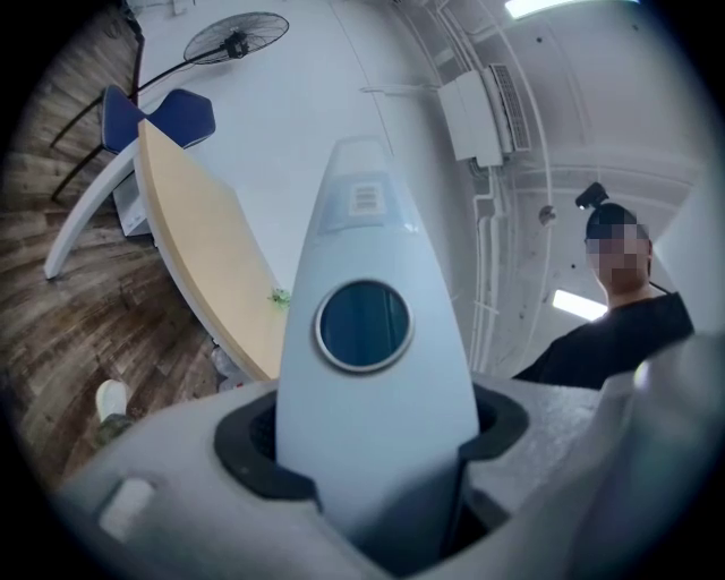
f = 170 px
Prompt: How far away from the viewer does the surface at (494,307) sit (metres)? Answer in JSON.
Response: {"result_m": 2.18}

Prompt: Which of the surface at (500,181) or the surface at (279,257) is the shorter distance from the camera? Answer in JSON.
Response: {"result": "surface at (279,257)"}

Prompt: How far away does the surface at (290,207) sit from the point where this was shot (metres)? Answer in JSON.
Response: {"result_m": 1.22}

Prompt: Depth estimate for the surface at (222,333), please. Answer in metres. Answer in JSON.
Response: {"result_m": 0.41}

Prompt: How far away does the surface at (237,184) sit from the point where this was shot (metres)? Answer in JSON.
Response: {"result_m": 0.99}

